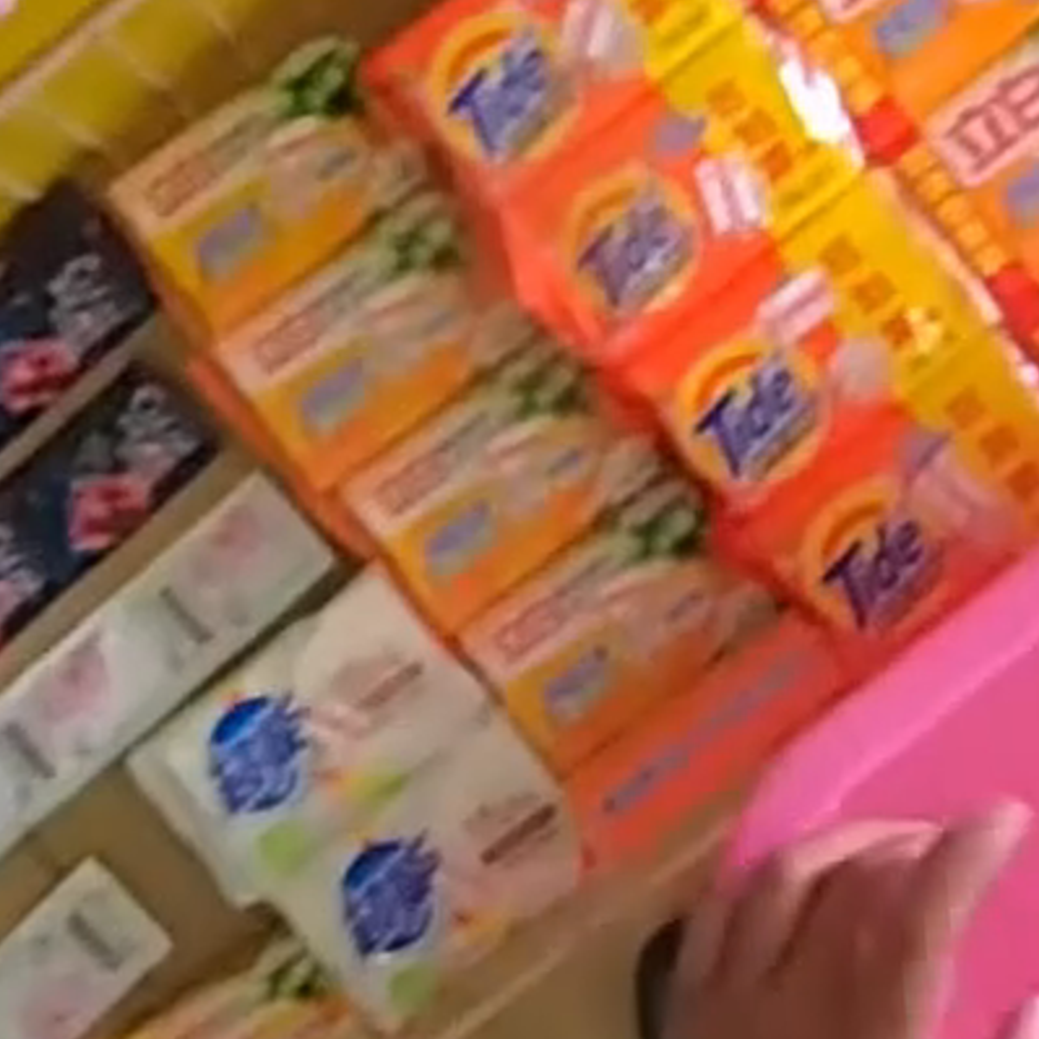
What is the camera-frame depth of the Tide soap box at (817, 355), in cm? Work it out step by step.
Edges: (701, 480), (925, 307)
Physical size across the view ≈ 9.9 cm
Size in pixels = √((925 − 701)² + (480 − 307)²) = 283 px
Focal length ≈ 1880 px
Distance = focal length × physical size ÷ size in pixels = 1880 × 9.9 ÷ 283 = 65.8 cm
